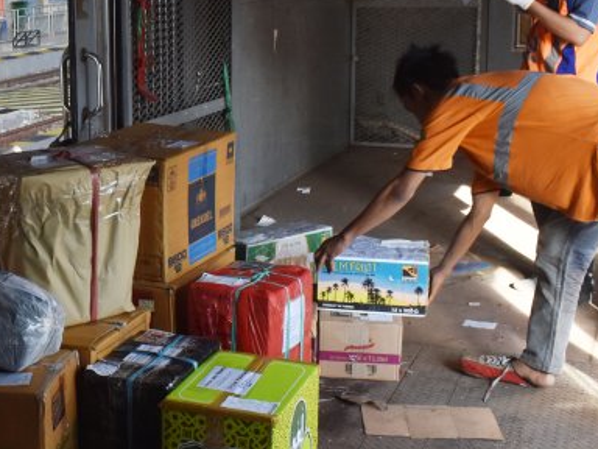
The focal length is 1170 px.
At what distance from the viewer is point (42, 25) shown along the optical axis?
1096 inches

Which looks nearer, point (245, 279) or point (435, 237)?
point (245, 279)

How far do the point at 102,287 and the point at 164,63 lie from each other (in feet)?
9.37

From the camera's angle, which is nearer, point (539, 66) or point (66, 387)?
point (66, 387)

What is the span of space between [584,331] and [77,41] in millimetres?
2879

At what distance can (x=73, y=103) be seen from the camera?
5763 mm

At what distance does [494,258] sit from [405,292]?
229 centimetres

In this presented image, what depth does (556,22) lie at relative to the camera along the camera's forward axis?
5.05 meters

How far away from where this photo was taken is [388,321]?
509cm

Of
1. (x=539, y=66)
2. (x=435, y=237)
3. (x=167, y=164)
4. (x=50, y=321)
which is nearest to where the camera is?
(x=50, y=321)

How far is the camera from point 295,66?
911cm

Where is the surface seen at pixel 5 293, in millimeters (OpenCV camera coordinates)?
(-918, 218, 3600)

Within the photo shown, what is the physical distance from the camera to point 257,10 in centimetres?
811

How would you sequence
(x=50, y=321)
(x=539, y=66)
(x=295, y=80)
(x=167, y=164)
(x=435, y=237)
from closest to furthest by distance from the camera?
(x=50, y=321) → (x=167, y=164) → (x=539, y=66) → (x=435, y=237) → (x=295, y=80)

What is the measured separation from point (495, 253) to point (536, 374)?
2.32m

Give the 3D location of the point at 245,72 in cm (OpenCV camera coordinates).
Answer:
(-37, -104, 799)

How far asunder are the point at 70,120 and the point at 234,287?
1696 millimetres

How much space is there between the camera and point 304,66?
9355mm

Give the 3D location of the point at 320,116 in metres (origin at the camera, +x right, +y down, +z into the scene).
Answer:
(0.18, -0.93, 10.03)

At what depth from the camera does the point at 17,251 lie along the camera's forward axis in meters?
3.88

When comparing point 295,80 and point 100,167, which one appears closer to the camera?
point 100,167

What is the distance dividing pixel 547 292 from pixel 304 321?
1.01 m

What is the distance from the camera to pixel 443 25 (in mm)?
10635
